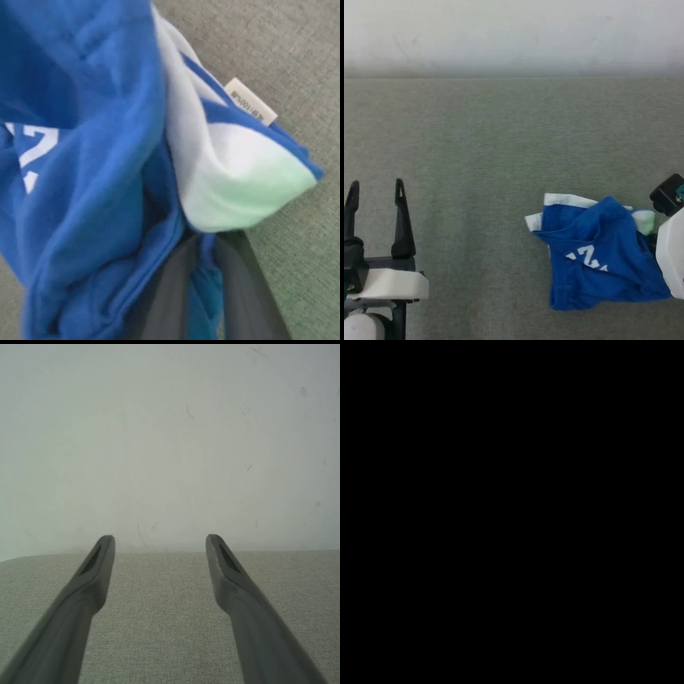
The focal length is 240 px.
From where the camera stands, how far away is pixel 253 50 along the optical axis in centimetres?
13.5

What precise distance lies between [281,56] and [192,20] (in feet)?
0.190

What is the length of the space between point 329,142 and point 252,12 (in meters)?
0.088

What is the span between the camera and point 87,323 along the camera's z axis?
2.81 inches

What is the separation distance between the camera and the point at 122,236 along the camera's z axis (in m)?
0.080

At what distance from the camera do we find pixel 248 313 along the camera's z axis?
0.053 metres

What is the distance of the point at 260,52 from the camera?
134mm

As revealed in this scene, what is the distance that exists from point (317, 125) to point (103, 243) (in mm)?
113

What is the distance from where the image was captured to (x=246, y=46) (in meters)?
0.137

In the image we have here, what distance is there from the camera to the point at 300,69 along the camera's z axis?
0.410 feet

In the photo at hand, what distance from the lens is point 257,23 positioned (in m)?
0.138

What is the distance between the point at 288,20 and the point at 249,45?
27 millimetres

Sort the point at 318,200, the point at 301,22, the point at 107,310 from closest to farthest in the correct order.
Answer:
the point at 107,310
the point at 318,200
the point at 301,22

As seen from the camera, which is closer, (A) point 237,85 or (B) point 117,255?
(B) point 117,255

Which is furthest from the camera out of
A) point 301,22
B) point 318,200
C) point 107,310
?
point 301,22

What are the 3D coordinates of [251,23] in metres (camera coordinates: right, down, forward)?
(0.047, -0.085, 0.139)

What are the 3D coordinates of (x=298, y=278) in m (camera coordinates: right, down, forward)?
(0.061, 0.052, 0.105)

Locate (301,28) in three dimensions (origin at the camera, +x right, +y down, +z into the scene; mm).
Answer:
(73, -80, 130)

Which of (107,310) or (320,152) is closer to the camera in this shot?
(107,310)

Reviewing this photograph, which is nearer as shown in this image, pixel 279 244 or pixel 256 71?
pixel 279 244

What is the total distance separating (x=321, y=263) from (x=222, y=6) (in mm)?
153

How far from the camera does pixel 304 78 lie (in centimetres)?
12.3
